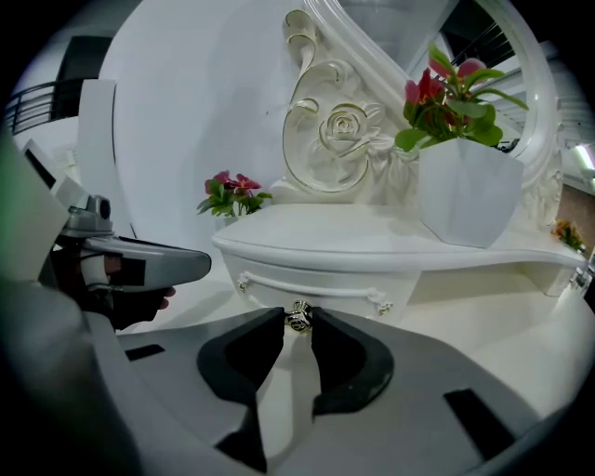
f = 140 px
> Determine whether the point located at (298, 317) is located at a distance greater than 5 cm from the camera. (yes/no)
Yes
> Depth to pixel (358, 150), please. [cm]
14.0 cm from the camera.
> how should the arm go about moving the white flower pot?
Grip it by the sides of the pot rather than the flowers or leaves, and keep it upright and clear of the mirror frame.
> Please tell me the depth of the carved scroll located at (339, 130) as seen from the camera. [cm]
13.3 cm from the camera.
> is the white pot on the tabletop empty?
No, it has a leafy plant with red and pink flowers in it.
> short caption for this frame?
Gripper at an ornate white vanity drawer
